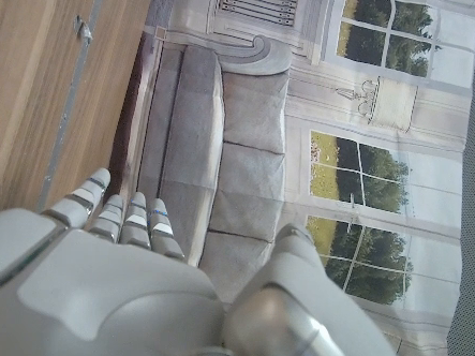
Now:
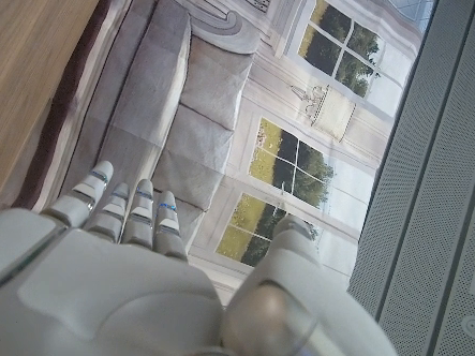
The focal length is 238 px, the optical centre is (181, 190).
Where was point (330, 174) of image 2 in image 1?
[405, 171]
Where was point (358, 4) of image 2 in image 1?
out of view
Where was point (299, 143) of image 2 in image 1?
[359, 146]
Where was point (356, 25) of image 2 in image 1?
[398, 3]
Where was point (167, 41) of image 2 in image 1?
[200, 85]
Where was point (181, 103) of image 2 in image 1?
[225, 141]
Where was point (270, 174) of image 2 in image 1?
[335, 188]
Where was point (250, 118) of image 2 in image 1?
[299, 135]
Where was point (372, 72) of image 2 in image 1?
[430, 46]
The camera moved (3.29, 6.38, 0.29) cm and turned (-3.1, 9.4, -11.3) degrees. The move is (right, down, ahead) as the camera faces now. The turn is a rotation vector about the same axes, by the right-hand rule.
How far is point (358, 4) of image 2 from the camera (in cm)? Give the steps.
In image 1: out of view, so can't triangulate
Depth ≈ 68.1 cm
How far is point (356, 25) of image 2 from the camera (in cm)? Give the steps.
In image 1: (398, 3)
Lens distortion: small, but non-square pixels can throw off triangulation
Depth ≈ 68.2 cm
